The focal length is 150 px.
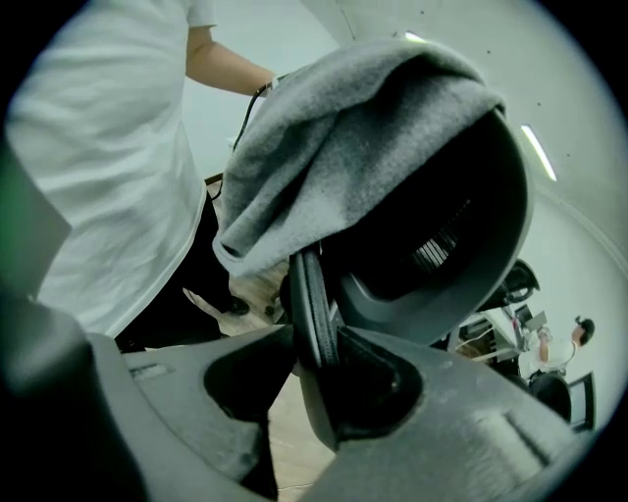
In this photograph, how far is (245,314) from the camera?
3.630 feet

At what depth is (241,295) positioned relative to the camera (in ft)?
3.88

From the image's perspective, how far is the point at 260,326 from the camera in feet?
3.54

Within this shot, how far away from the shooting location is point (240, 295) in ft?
3.87
